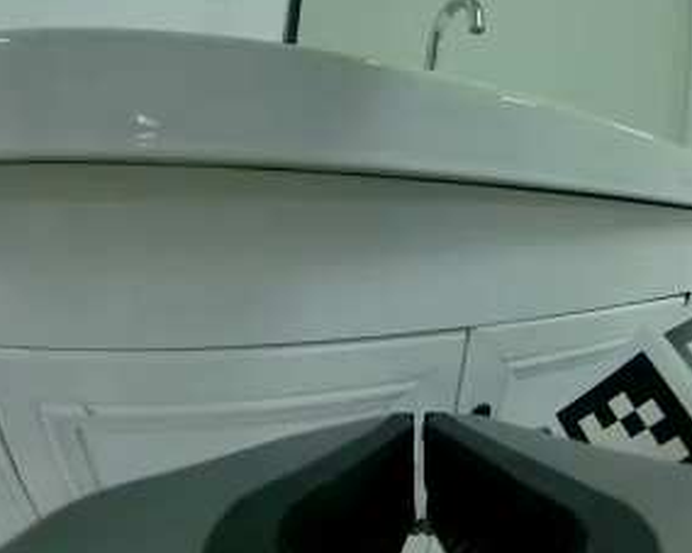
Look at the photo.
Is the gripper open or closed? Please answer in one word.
Closed
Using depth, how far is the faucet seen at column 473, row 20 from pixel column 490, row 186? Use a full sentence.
Measured point to point, the faucet seen at column 473, row 20 and pixel column 490, row 186 are 42 cm apart.
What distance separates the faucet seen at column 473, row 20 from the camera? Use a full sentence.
Relative to the camera, the faucet seen at column 473, row 20 sits at a depth of 44 cm.
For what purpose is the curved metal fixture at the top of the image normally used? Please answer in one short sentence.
It is normally used to dispense water.
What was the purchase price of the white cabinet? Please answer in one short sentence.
The purchase price of the cabinet cannot be determined from the photo.
